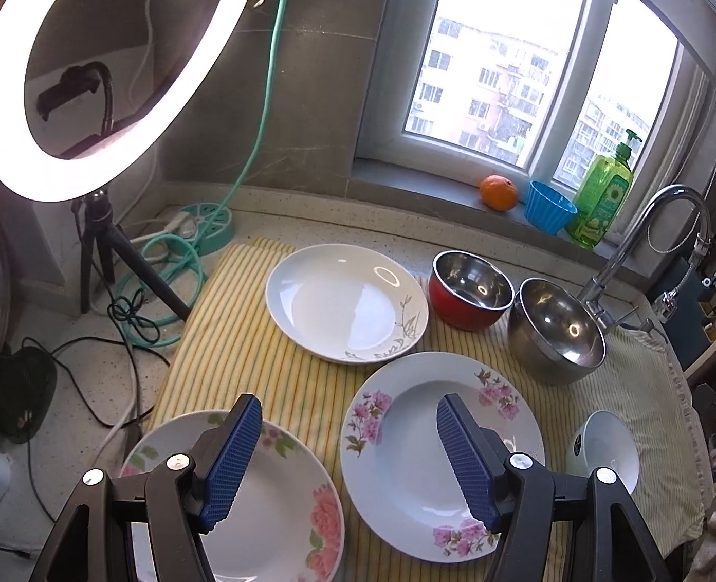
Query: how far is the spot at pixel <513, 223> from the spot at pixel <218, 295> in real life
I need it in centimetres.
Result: 51.1 centimeters
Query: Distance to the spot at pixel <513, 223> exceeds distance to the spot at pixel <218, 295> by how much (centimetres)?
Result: 19.7 centimeters
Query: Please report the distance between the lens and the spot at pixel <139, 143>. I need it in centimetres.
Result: 21.4 centimeters
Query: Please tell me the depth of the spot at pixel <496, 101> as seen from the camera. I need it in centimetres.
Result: 51.2 centimeters
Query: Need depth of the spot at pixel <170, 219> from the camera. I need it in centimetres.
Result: 48.0 centimeters
